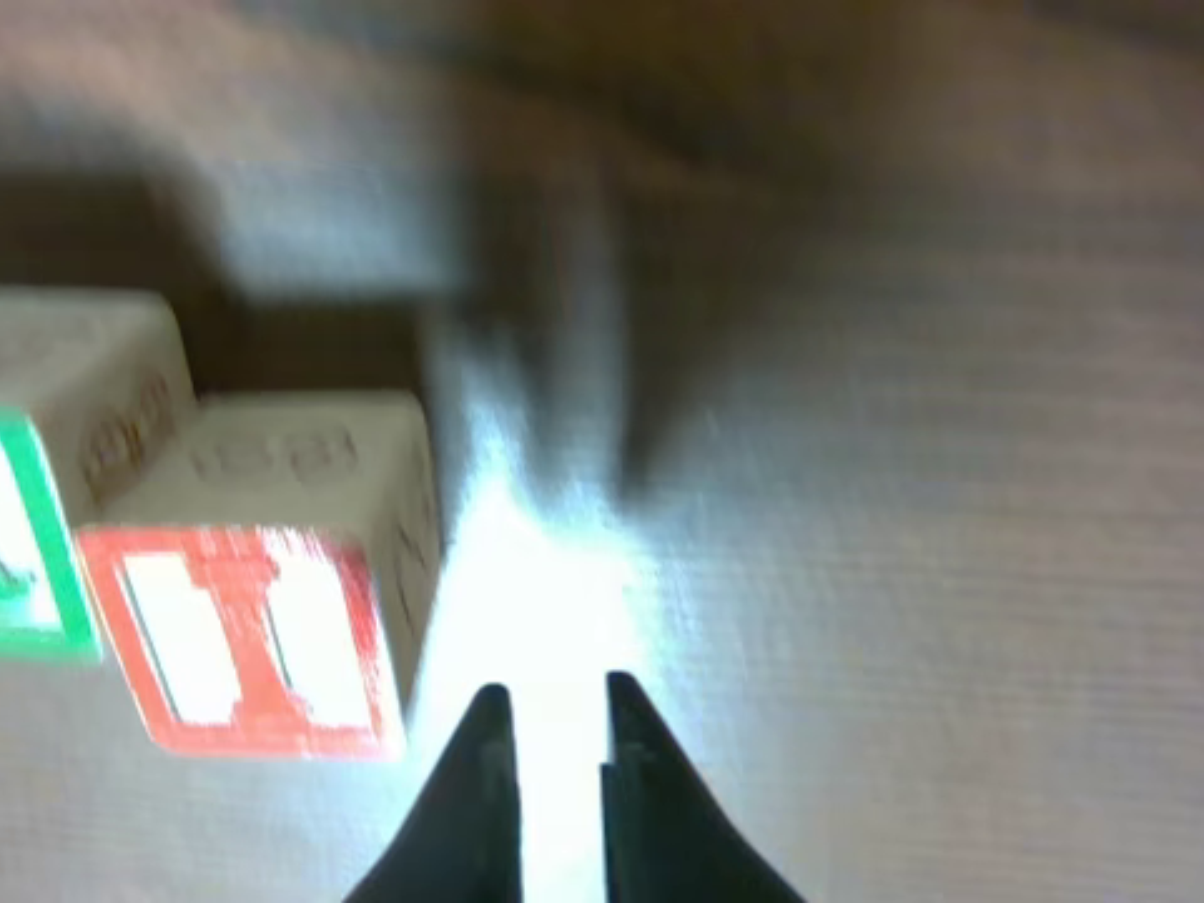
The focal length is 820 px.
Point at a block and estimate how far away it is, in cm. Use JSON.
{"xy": [267, 550], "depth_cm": 7.7}
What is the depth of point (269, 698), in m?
0.086
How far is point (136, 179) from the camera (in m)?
0.091
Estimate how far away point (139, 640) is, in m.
0.084
